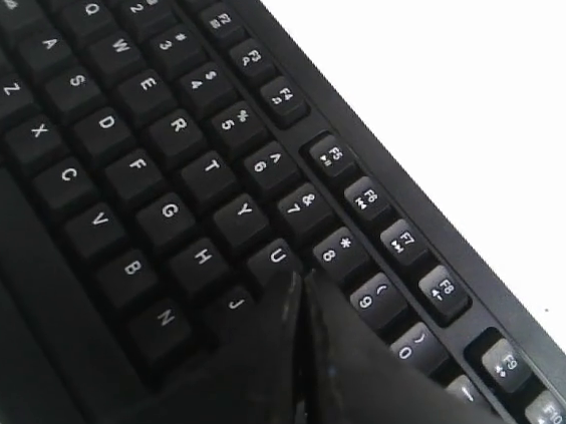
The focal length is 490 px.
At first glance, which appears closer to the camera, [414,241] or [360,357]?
[360,357]

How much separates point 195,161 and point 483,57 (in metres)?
0.14

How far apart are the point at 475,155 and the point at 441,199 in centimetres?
2.5

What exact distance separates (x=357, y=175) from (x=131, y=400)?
0.10m

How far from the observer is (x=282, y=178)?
0.17 metres

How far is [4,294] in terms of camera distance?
15.2cm

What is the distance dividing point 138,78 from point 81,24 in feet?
0.10

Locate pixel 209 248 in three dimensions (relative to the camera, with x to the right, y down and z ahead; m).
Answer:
(-0.023, 0.011, 0.157)

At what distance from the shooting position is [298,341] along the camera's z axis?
0.321 feet

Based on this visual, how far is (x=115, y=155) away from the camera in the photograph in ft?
0.54

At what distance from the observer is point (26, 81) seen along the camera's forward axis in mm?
173

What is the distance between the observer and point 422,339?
0.15 m

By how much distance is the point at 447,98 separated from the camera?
0.667 feet

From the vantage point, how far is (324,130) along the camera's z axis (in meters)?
0.17

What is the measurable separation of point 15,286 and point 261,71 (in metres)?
0.10

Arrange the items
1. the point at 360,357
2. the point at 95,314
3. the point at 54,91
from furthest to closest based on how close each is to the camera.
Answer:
1. the point at 54,91
2. the point at 95,314
3. the point at 360,357

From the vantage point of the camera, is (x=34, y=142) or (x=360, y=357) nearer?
(x=360, y=357)

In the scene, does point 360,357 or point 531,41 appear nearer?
point 360,357

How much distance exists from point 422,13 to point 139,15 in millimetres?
120

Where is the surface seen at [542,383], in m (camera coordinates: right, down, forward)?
(0.078, 0.052, 0.151)

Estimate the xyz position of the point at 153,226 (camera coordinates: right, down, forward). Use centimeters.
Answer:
(-4.1, 0.4, 15.7)

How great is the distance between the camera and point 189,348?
0.15 meters

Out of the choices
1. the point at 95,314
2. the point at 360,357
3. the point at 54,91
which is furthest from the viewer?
the point at 54,91
